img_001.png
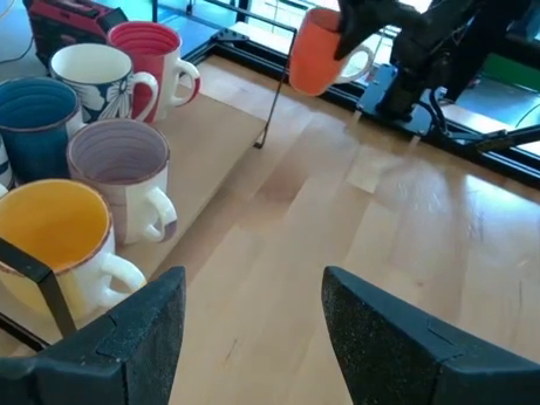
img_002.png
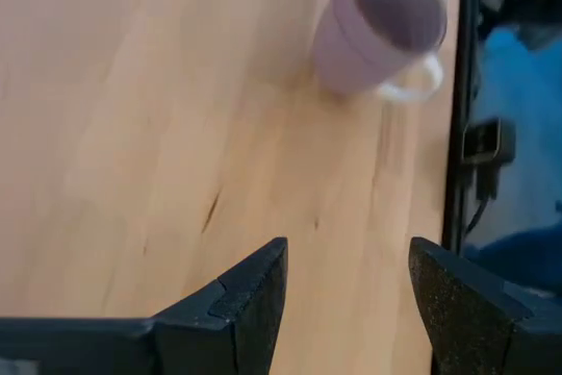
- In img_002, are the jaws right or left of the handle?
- Left
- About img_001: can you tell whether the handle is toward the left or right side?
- Left
